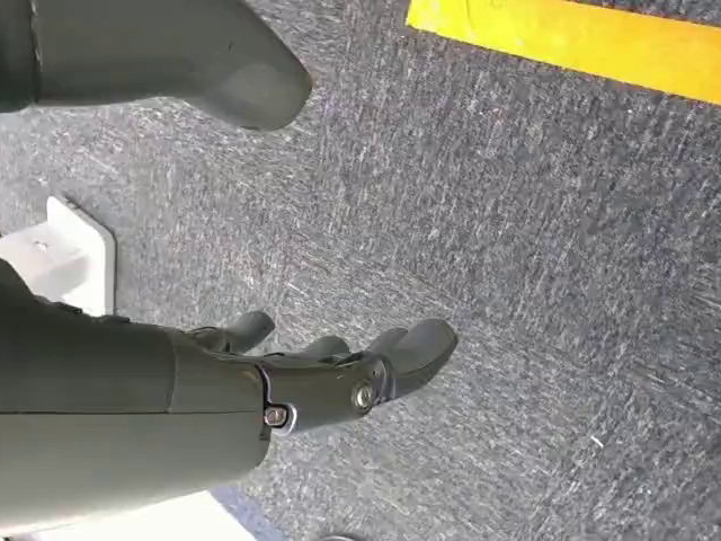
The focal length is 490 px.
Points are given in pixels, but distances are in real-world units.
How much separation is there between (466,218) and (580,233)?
0.14 m

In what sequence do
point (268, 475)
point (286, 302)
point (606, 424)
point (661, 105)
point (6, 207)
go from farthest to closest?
1. point (6, 207)
2. point (268, 475)
3. point (286, 302)
4. point (606, 424)
5. point (661, 105)

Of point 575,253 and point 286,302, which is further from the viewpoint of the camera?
point 286,302

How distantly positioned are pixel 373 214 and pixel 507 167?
0.21 metres

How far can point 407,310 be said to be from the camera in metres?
0.79

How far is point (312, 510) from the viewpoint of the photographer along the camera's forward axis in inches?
42.79

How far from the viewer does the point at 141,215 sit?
3.600 feet

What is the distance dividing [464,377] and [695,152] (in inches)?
16.38

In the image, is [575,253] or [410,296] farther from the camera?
[410,296]

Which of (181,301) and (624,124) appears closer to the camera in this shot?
(624,124)

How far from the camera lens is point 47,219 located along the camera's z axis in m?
1.35

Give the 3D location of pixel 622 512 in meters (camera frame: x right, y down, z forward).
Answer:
(0.361, 0.335, 0.701)

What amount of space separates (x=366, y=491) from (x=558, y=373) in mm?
488

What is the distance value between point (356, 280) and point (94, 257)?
75.3 centimetres

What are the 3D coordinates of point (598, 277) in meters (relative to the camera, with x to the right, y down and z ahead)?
(0.291, 0.009, 0.626)

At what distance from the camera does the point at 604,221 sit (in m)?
0.60

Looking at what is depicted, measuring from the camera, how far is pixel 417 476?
88.5 cm

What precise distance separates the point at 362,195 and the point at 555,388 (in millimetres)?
395

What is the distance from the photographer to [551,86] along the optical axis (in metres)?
0.59

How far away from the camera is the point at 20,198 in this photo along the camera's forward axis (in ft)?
4.63

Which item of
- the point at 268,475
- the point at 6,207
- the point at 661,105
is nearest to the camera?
the point at 661,105

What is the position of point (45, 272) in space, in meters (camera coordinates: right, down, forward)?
(-0.750, 0.004, 1.094)

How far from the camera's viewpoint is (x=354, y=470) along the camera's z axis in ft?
3.19
